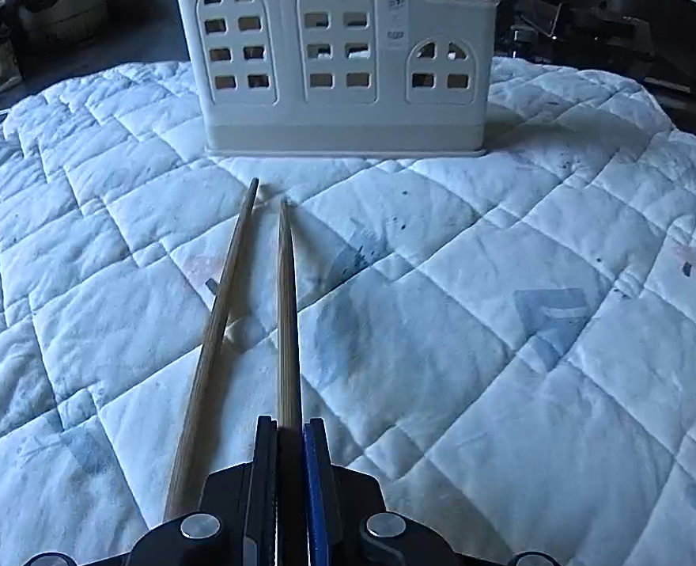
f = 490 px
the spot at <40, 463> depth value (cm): 14.5
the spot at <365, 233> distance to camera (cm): 24.6
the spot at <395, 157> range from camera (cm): 30.6
